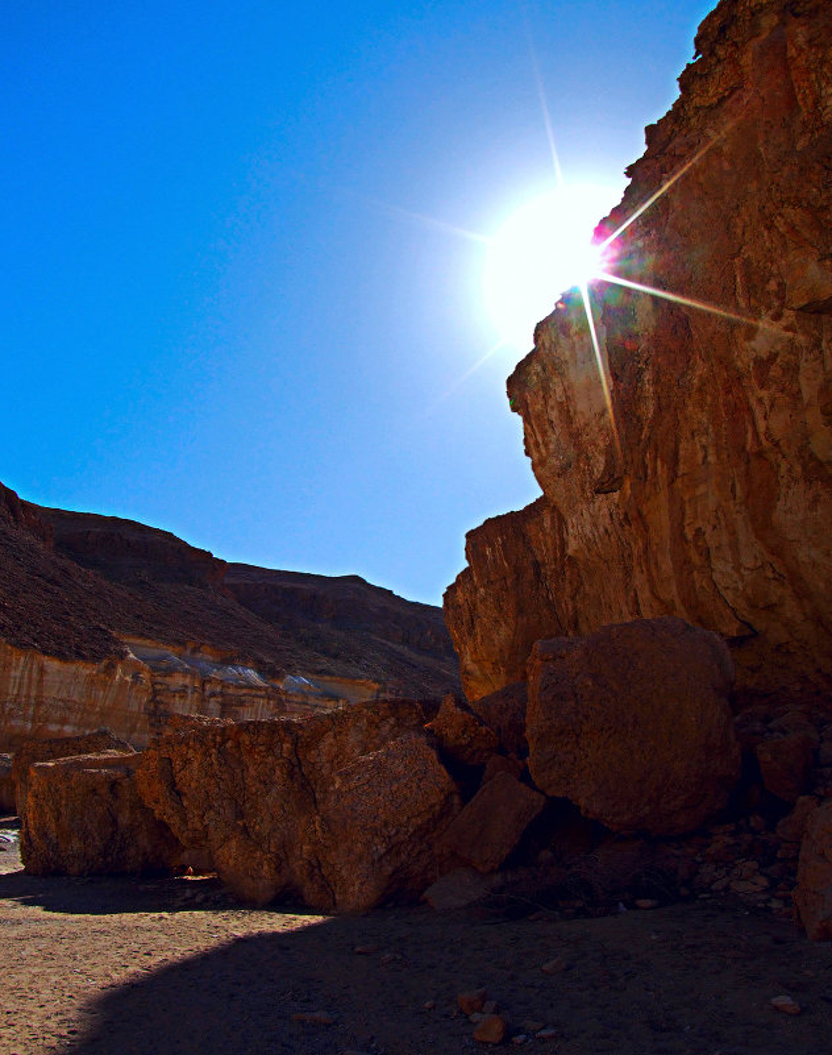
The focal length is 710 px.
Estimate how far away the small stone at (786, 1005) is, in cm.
252.1
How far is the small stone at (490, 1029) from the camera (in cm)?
261.5
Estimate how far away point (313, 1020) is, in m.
2.95
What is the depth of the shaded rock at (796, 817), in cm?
410.2
